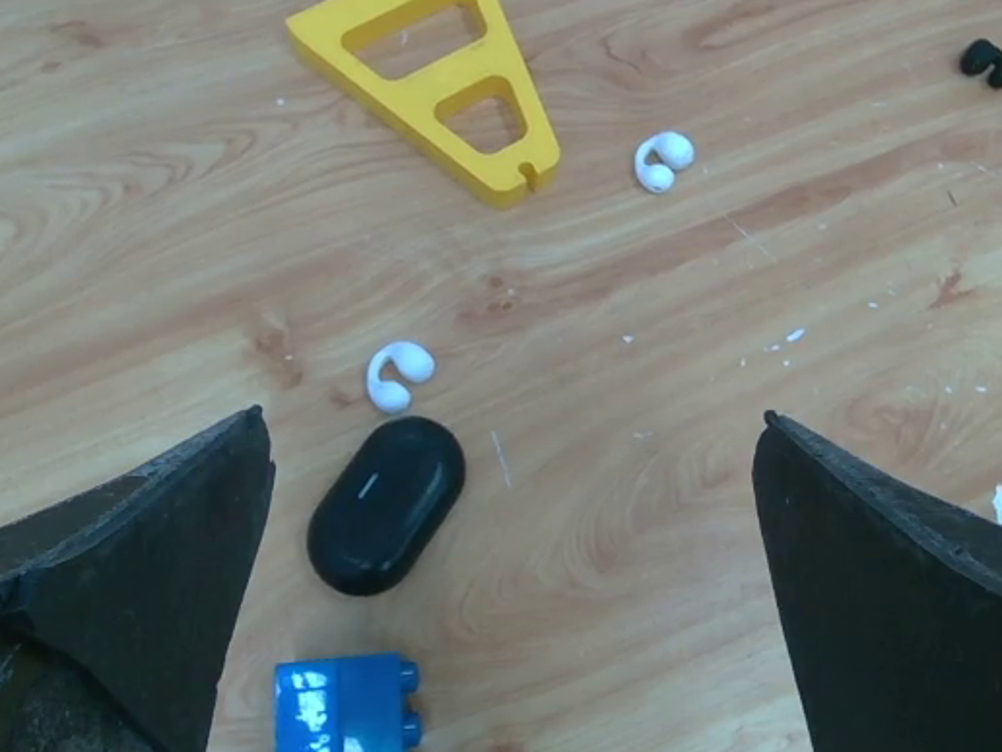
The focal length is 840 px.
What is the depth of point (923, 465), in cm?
33.0
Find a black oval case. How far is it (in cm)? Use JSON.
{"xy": [387, 502], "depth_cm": 28.8}
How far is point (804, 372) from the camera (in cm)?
34.1
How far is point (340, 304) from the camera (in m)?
0.34
